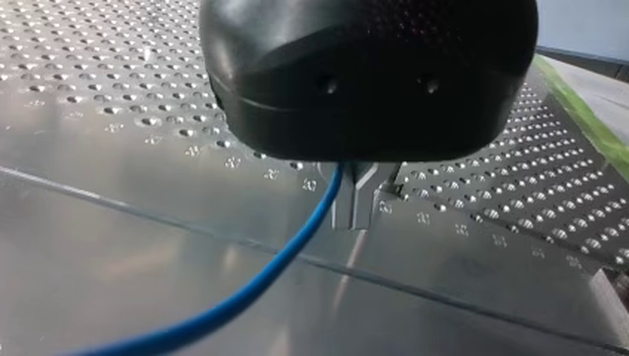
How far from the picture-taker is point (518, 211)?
0.856 feet

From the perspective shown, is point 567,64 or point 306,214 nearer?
point 306,214

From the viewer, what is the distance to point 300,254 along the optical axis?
18.2cm

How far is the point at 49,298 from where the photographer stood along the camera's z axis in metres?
0.14

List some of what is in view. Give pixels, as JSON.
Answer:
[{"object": "blue cable", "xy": [278, 263]}]

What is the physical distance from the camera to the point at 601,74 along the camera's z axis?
820mm

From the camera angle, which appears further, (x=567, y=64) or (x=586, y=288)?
(x=567, y=64)

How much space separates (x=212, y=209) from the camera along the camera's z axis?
19.0 cm

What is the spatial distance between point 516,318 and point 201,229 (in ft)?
0.43

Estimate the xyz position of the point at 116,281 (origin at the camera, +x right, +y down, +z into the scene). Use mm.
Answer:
(-66, 29, 147)

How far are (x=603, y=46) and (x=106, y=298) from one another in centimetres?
96.8

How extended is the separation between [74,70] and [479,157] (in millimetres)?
262

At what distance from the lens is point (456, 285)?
190mm

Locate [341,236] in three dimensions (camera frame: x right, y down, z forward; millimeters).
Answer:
(10, 20, 198)

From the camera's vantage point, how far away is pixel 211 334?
0.459 feet

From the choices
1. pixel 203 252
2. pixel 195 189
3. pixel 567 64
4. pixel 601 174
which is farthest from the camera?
pixel 567 64

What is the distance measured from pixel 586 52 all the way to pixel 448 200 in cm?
74.6

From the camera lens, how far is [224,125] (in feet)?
0.83
